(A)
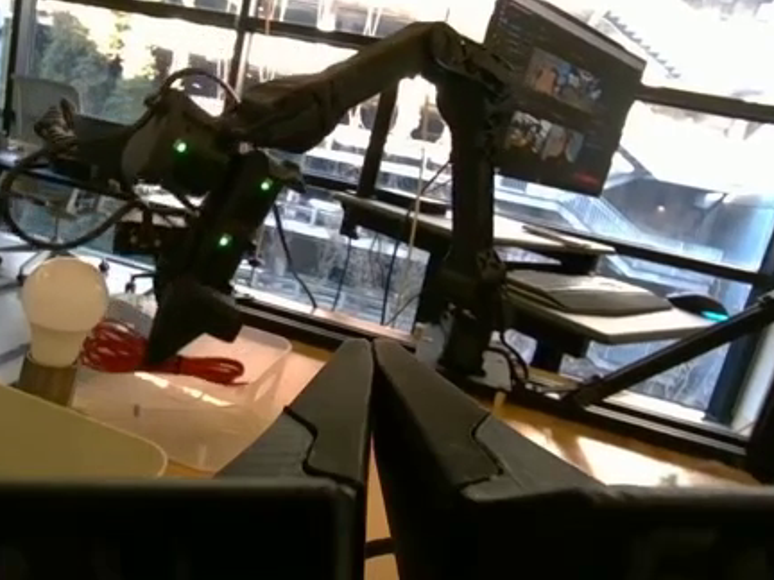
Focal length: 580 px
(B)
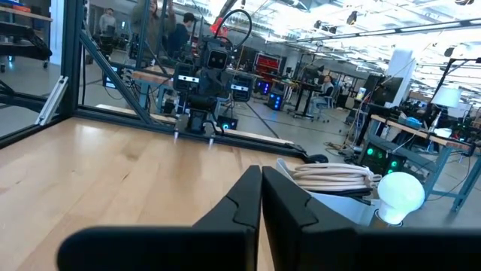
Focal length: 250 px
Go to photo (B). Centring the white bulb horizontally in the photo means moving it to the left.
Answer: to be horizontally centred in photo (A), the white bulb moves right.
